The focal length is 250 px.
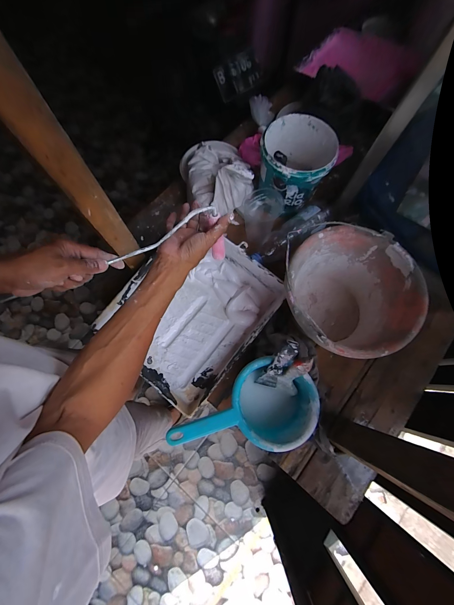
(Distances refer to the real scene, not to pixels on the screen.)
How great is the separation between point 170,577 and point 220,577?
209mm

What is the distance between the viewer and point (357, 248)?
0.51m

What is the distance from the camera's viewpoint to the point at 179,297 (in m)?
0.58

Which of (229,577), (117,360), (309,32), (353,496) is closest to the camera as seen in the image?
(117,360)

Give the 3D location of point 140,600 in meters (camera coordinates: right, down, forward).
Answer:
(-0.354, 1.222, 1.008)

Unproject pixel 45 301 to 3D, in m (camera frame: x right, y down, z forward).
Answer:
(-1.019, -0.008, 1.381)

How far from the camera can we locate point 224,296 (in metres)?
0.58

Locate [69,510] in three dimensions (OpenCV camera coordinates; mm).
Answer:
(-134, 177, 209)

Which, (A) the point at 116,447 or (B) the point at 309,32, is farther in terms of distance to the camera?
(B) the point at 309,32

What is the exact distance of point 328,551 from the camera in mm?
672

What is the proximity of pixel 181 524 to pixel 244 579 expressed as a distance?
1.115 feet

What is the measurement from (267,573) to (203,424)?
1.21 metres

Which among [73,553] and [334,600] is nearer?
[73,553]

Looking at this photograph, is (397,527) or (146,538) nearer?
(397,527)

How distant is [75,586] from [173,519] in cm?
114.7

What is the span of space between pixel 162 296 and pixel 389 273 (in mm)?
448

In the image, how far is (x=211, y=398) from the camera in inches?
21.02

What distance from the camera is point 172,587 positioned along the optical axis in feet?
3.31

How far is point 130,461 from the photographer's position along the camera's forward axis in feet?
1.52

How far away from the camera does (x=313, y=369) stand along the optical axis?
20.22 inches

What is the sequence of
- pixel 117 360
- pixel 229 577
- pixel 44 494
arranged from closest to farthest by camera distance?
pixel 44 494 < pixel 117 360 < pixel 229 577

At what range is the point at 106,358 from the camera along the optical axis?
29.8 cm

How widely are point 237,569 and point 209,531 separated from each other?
18.3 centimetres
